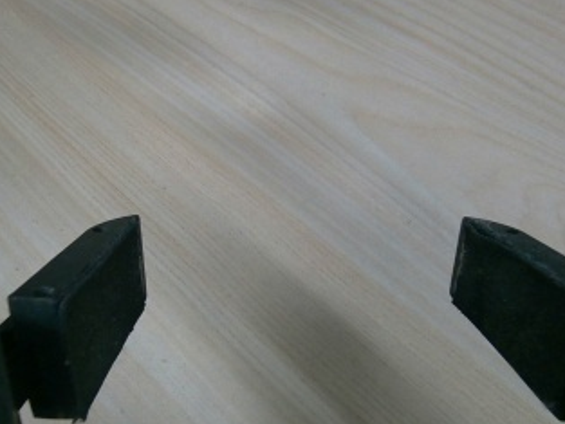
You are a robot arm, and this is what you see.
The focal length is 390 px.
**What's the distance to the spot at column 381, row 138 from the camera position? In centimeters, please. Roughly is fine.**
The depth is 17 cm.

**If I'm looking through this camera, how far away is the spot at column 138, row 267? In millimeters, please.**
Estimated at 91 mm.

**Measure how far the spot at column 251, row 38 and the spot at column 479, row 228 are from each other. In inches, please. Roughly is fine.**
About 6 in, straight-line.

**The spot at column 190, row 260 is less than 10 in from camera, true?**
Yes.

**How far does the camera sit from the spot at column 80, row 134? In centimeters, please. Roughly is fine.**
Approximately 18 cm.

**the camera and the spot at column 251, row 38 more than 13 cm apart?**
Yes.

